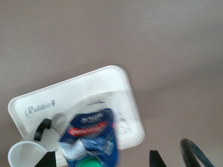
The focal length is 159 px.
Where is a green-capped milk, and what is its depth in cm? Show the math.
Pixel: (90, 140)
Edge pixels: (60, 139), (115, 135)
Size in the image = sqrt((115 - 60)^2 + (139 - 135)^2) = 55 px
Real size ≈ 8.1 cm
Depth = focal length * real size / size in the image = 159 * 8.1 / 55 = 23.4 cm
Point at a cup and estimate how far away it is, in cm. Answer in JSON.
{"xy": [23, 156], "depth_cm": 37.3}
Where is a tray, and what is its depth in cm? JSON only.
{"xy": [104, 88], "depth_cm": 38.1}
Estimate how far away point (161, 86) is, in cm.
38.9
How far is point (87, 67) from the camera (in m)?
0.38
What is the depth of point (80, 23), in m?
0.35
